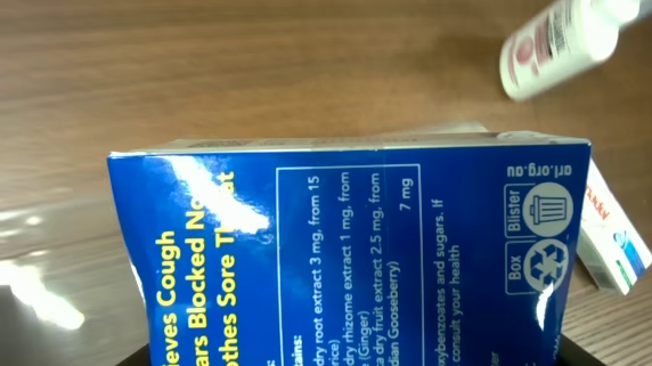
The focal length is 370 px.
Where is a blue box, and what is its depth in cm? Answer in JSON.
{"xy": [353, 263], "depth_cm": 6.1}
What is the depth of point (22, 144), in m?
0.228
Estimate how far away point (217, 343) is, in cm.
6.2
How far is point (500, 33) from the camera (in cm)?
35.0
